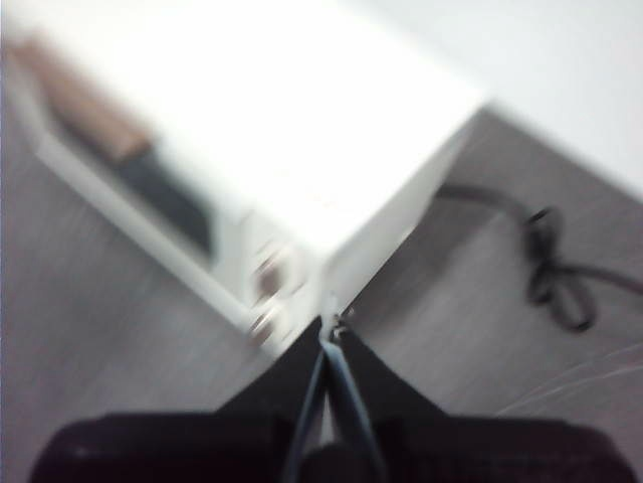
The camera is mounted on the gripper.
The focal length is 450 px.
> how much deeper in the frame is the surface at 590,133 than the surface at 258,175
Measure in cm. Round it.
36
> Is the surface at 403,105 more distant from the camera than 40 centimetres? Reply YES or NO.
NO
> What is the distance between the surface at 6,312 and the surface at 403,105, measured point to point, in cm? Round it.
39
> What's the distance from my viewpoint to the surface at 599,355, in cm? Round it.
48
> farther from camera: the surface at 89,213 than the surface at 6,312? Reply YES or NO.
YES
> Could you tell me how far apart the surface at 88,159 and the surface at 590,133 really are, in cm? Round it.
63
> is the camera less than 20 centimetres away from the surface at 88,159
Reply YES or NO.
NO
